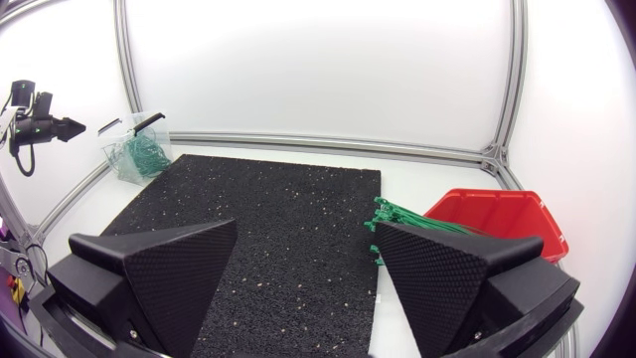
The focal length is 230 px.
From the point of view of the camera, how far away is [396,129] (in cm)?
58.1

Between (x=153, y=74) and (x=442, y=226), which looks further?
(x=153, y=74)

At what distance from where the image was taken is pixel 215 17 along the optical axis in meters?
0.52

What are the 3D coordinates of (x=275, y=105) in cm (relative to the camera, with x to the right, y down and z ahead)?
(-9.6, -18.0, 63.8)

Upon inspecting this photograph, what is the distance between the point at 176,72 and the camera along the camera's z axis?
65.0 cm

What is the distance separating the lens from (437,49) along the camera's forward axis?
1.421 ft

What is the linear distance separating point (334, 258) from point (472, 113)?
1.710 ft

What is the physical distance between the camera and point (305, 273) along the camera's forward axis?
30.9cm

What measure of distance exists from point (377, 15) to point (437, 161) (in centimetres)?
41.2

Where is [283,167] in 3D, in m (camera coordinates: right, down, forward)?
(-0.062, 0.000, 0.556)

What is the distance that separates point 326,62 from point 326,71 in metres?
0.02

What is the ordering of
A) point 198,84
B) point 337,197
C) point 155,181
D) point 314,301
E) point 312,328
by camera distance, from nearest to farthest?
1. point 312,328
2. point 314,301
3. point 337,197
4. point 155,181
5. point 198,84

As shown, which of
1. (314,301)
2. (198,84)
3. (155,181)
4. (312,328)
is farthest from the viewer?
(198,84)

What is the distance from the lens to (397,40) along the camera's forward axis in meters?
0.45

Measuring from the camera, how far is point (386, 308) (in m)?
0.26

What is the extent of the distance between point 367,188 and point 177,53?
0.73 metres

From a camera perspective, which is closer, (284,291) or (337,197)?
(284,291)

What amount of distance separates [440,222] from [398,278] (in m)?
0.27

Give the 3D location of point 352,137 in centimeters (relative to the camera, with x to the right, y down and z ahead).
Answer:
(12.2, -8.4, 62.1)

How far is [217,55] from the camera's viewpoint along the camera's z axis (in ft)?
1.93

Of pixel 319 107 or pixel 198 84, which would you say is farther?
pixel 198 84

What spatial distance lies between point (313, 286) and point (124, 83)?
1.02 metres

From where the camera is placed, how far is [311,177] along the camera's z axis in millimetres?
512
